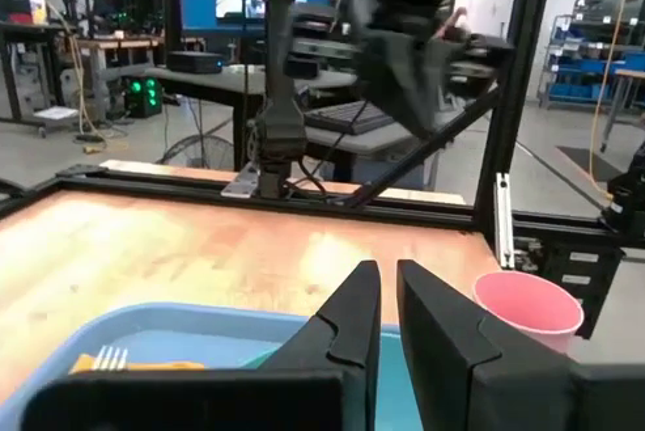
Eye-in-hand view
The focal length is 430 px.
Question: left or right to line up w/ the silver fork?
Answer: left

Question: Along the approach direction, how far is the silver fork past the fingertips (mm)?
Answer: 215 millimetres

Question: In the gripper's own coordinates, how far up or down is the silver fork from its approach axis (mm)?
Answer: down by 211 millimetres

